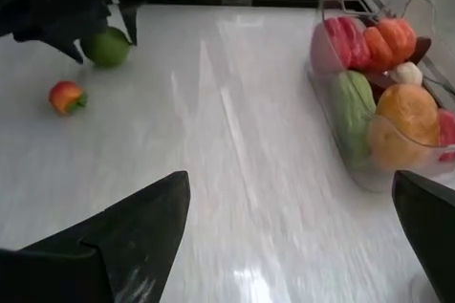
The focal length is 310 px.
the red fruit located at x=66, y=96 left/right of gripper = left
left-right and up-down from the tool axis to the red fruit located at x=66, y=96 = left: 8.6 inches, then down: 0.8 inches
